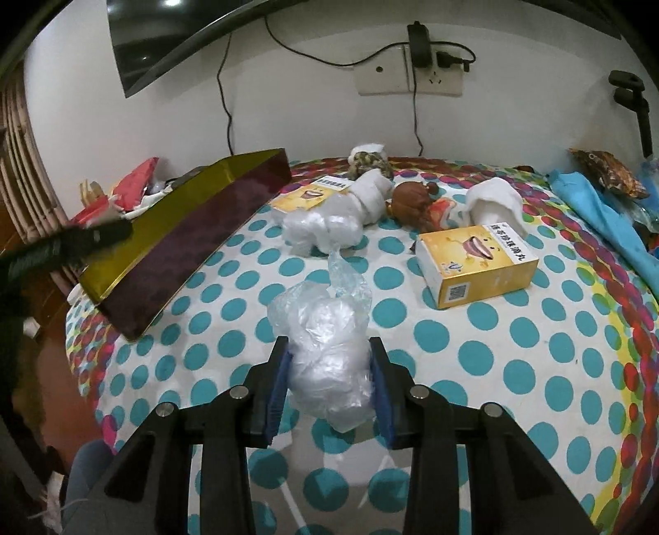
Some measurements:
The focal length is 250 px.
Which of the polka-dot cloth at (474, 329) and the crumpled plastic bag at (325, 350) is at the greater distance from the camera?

The more distant is the polka-dot cloth.

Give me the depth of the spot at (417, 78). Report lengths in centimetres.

Around 28.3 cm.

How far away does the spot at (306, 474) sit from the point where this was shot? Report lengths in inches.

I'd say 4.1 in.

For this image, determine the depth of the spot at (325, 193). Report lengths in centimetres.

The depth is 25.9 cm.

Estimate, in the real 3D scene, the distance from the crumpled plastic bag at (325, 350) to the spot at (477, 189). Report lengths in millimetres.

Estimated: 201 mm.

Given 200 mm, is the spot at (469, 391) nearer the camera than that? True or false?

true

